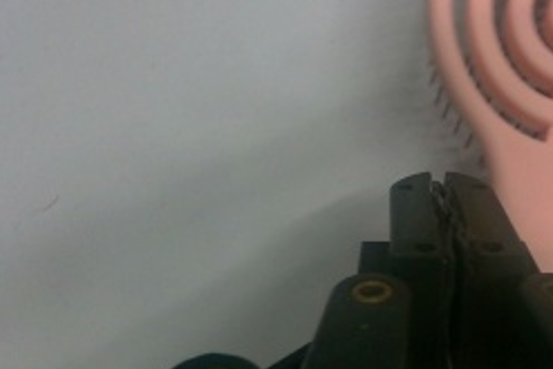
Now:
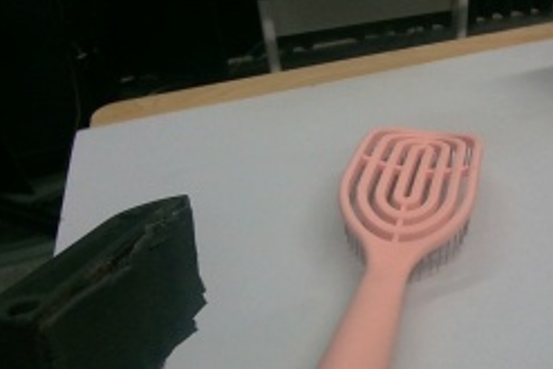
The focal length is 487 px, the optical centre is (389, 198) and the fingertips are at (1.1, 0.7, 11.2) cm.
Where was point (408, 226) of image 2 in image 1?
out of view
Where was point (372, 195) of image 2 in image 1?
[503, 12]
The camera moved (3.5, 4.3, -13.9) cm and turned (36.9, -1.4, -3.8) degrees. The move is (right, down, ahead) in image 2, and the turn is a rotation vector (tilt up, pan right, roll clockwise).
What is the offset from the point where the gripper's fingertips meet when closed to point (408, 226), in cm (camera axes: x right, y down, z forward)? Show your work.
Same point in image 1: out of view, so can't triangulate
Depth: about 24.2 cm
Right of the camera = (x - centre x) * depth / focal length = (408 - 389) * 24.2 / 487 = 0.9 cm
Down from the camera = (y - centre y) * depth / focal length = (226 - 198) * 24.2 / 487 = 1.4 cm
From the fingertips = (right, down, depth) - fingertips = (0.9, 1.4, 24.2) - (1.1, 0.7, 11.2) = (-0.2, 0.7, 13.0) cm
Is that point where the fingertips would close? no
